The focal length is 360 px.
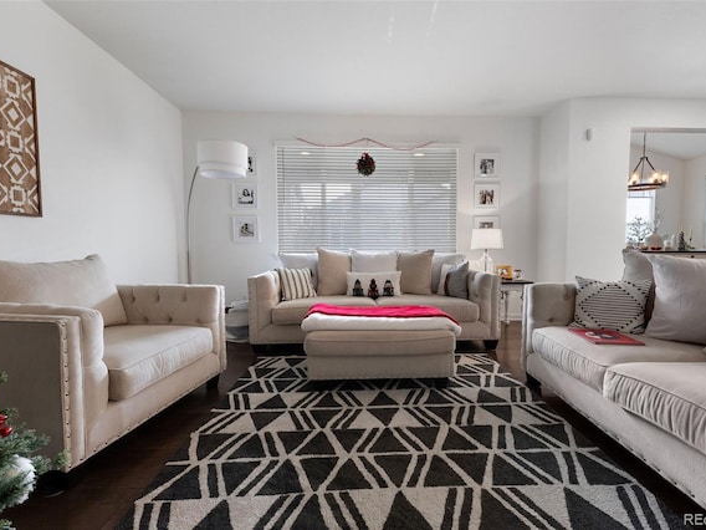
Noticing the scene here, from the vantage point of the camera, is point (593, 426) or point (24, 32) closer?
point (593, 426)

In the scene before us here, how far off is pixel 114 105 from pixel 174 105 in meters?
1.09

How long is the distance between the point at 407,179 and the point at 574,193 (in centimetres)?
182

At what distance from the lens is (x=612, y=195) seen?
379cm

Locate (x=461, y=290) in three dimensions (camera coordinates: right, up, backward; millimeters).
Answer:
(1036, -240, -3409)

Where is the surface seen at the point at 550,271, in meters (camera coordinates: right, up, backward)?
(2.29, -0.08, -4.12)

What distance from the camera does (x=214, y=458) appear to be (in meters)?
1.65

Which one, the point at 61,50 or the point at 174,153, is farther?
the point at 174,153

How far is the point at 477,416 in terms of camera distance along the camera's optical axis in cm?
198

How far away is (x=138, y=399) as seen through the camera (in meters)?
1.73

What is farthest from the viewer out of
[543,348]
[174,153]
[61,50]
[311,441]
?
[174,153]

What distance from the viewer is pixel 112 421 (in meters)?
1.57

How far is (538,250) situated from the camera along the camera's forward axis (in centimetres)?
436

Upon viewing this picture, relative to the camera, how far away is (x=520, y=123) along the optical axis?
4298 millimetres

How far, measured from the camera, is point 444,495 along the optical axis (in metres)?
1.36

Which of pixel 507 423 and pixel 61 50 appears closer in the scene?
pixel 507 423

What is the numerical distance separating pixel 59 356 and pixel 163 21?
2.32 m

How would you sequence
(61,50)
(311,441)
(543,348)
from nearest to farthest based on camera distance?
(311,441) < (543,348) < (61,50)

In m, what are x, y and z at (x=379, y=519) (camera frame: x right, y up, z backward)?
(0.09, -0.87, -1.25)

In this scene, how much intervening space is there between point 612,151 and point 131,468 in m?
4.77

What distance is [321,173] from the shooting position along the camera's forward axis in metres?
4.33

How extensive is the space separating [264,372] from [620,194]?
4.00 m

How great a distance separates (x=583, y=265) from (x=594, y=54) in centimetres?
205
